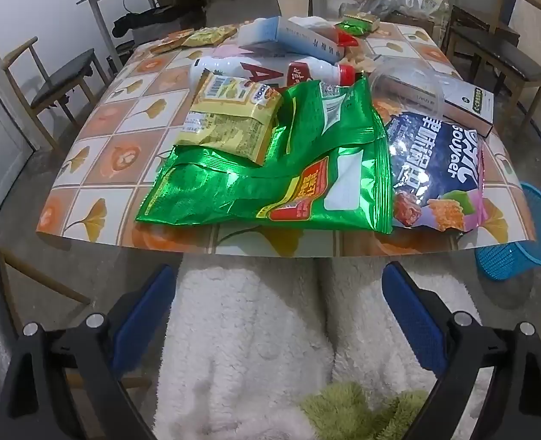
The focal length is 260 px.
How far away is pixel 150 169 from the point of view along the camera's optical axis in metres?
0.267

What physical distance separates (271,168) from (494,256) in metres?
0.733

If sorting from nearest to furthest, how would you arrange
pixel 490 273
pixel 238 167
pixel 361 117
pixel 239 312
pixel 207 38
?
1. pixel 361 117
2. pixel 239 312
3. pixel 238 167
4. pixel 207 38
5. pixel 490 273

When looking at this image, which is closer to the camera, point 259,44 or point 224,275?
point 224,275

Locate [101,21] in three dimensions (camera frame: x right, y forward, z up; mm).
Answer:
(-903, 852, 991)

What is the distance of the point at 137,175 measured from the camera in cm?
26.4

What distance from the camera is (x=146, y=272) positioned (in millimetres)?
773

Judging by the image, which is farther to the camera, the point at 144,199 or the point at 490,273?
the point at 490,273

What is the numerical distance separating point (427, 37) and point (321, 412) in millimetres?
691

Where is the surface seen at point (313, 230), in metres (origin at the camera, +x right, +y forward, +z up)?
(0.034, 0.203, -0.008)

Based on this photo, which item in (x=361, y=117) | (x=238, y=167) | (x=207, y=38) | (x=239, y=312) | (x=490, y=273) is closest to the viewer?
(x=361, y=117)

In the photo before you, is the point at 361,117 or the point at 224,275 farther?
the point at 224,275

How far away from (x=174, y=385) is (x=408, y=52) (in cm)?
58.9

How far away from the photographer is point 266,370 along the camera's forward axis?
183 millimetres

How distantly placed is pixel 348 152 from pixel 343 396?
0.177 meters

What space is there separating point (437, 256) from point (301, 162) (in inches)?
5.90

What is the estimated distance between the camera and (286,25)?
0.221 m

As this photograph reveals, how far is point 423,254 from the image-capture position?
0.184 meters

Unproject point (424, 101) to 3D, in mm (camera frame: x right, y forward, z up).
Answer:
(191, 260, 142)

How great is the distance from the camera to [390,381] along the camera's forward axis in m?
0.161

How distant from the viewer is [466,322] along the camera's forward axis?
62mm

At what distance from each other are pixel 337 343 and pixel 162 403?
16.1 centimetres

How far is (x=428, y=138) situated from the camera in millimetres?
185
